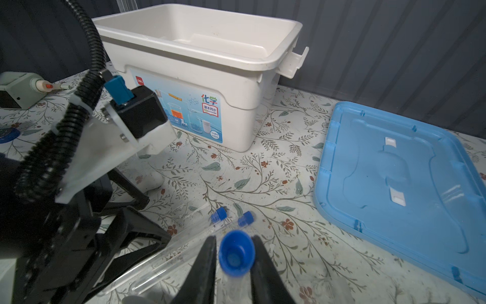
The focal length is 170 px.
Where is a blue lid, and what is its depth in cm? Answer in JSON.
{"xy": [237, 247], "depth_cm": 8.2}
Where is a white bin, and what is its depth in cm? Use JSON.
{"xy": [211, 58], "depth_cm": 20.3}
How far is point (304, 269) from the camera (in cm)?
20.8
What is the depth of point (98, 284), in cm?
13.0
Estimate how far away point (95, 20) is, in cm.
28.5
